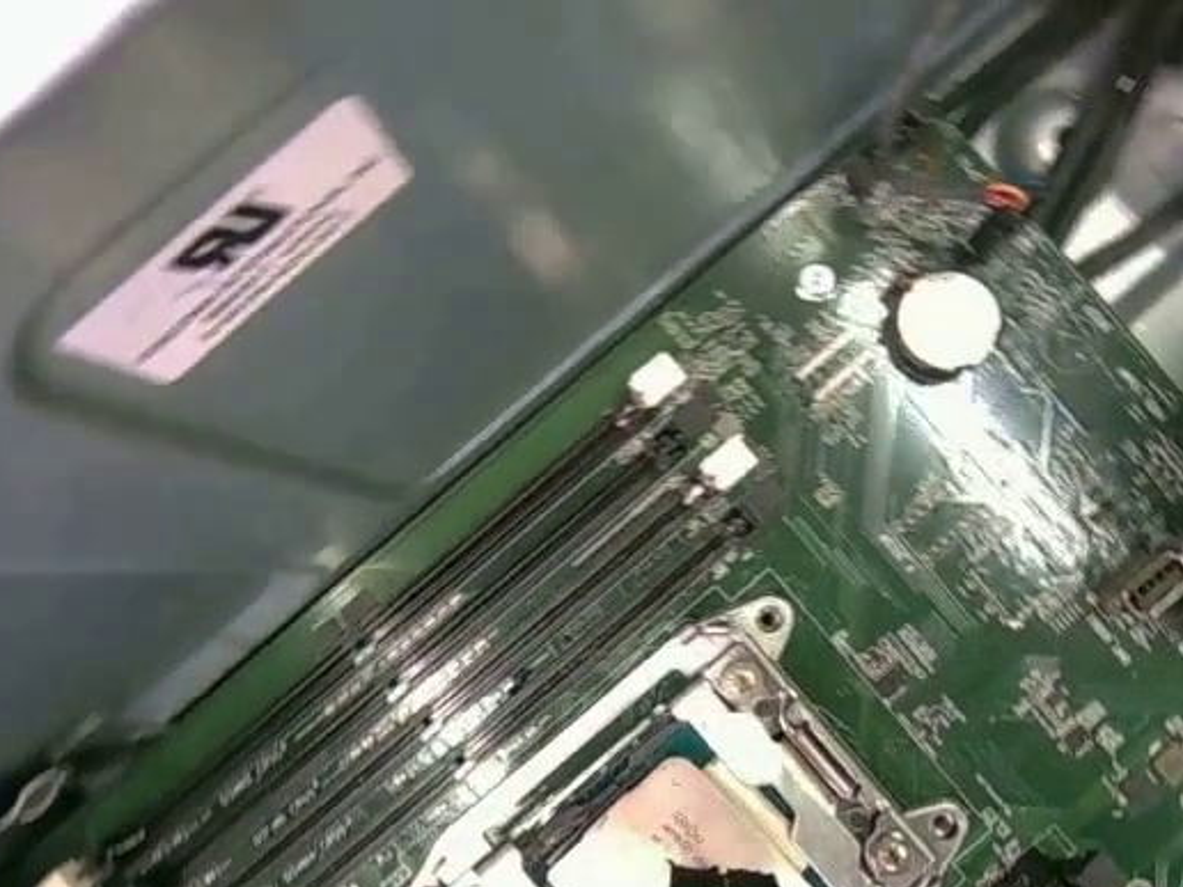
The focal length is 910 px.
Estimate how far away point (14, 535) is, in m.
0.090
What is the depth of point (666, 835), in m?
0.182
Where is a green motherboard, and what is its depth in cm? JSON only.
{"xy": [943, 532], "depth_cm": 19.1}
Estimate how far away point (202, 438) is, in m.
0.100
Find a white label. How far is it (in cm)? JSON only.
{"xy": [338, 170], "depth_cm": 7.8}
